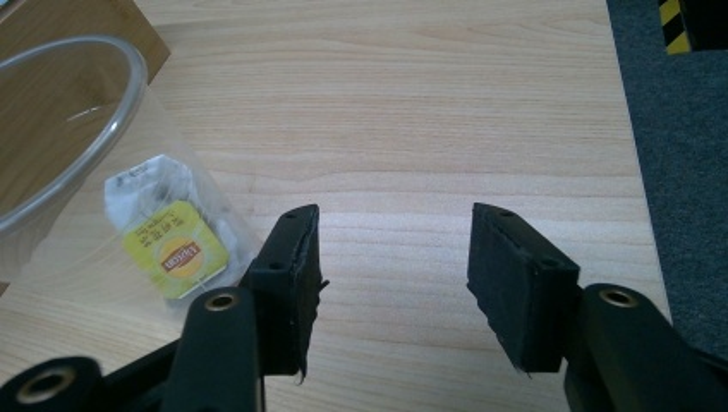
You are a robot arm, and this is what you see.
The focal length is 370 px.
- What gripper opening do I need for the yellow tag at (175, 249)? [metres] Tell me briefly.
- Side to side, the width of the yellow tag at (175, 249) is about 0.027 metres.
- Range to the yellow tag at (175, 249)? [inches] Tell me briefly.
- The yellow tag at (175, 249) is at a depth of 5.6 inches.
